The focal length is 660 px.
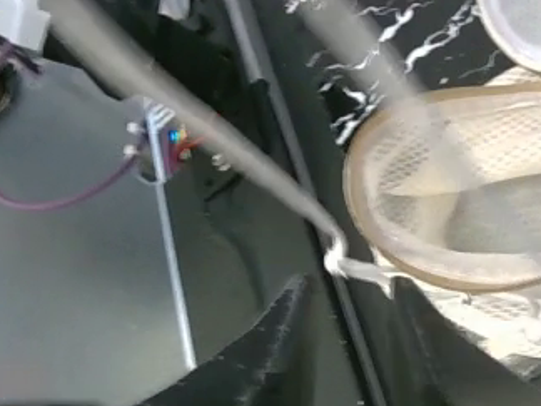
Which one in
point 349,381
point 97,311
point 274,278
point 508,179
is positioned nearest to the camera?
point 508,179

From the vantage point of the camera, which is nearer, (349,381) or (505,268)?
(505,268)

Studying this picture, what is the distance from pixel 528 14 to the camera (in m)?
0.343

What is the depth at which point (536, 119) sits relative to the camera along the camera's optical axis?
299mm

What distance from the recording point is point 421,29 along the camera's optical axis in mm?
410

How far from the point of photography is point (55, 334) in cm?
60.4

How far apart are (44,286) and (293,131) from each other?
314 millimetres

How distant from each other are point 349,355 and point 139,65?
0.244 meters

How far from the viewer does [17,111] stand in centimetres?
82.3

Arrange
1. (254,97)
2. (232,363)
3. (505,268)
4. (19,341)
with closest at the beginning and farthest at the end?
(232,363) → (505,268) → (254,97) → (19,341)

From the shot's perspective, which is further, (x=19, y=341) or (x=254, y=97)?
(x=19, y=341)

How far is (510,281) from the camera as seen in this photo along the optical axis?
225mm

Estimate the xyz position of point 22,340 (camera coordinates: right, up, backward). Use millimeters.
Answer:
(-229, -128, -644)

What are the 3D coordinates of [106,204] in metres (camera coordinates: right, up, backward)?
(-0.145, -0.002, -0.609)

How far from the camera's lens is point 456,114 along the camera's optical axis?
316 millimetres

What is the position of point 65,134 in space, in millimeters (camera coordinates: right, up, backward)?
(-210, 71, -711)

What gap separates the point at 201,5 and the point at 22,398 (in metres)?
0.381

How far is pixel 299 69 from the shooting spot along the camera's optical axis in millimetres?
485

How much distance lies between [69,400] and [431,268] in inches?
16.04

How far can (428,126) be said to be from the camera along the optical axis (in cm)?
31.6

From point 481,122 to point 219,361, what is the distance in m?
0.253

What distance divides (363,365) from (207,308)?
5.48 inches

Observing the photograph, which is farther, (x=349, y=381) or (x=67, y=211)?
(x=67, y=211)
